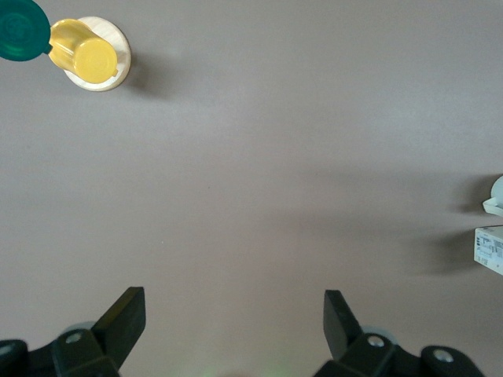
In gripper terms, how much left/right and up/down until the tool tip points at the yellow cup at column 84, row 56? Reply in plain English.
Move the gripper 0.23 metres to the left and 0.23 metres up.

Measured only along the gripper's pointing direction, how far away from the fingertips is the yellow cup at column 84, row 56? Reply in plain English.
It's 0.29 metres.

